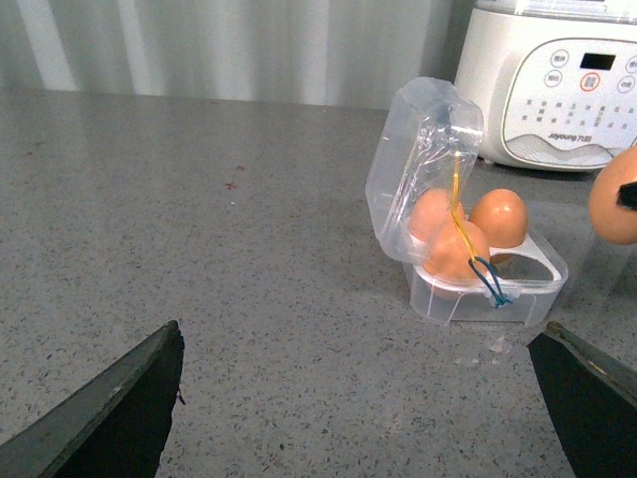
Query: What left/right and up/down correction puts the white kitchen appliance dead ahead of the jaws?
(A) 24cm to the right, then 1cm up
(B) 24cm to the left, then 1cm up
Result: A
